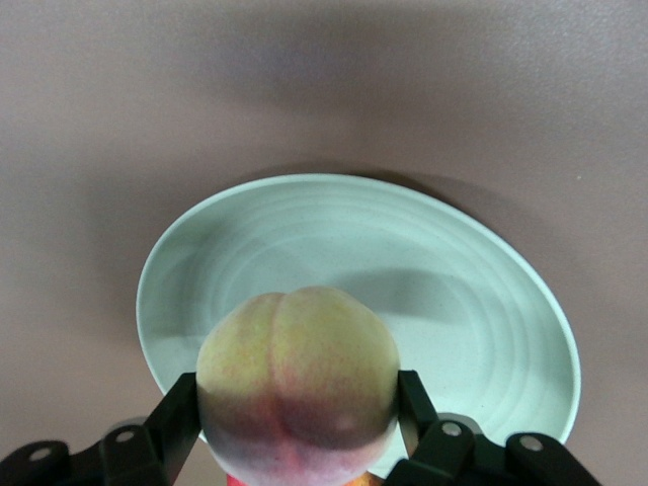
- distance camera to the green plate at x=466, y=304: 179 millimeters
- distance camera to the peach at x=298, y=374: 125 millimeters
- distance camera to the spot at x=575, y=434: 207 millimeters
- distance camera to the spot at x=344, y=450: 122 millimeters
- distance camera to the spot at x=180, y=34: 163 millimeters
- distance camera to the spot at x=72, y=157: 206 millimeters
